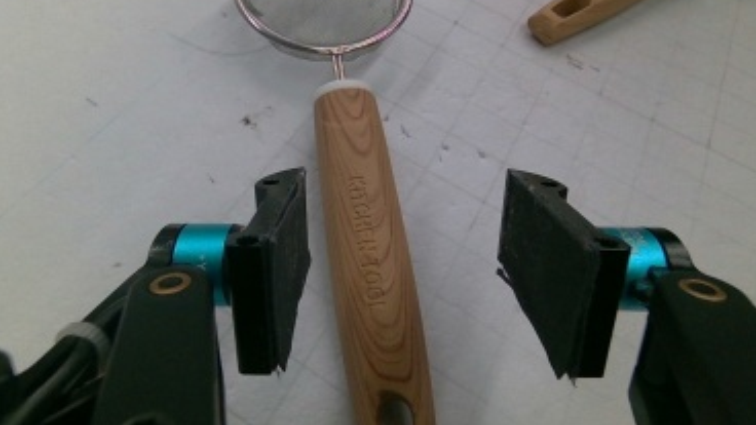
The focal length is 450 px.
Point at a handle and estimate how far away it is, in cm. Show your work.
Pixel: (368, 251)
Endpoints: (330, 262), (407, 250)
Apparent size = √((407 - 330)² + (262 - 250)²) = 78 px
Real size ≈ 2.2 cm
Depth = focal length · real size / apparent size = 450 · 2.2 / 78 = 12.7 cm
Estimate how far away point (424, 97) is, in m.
0.179
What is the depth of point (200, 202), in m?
0.146
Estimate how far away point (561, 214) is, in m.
0.079
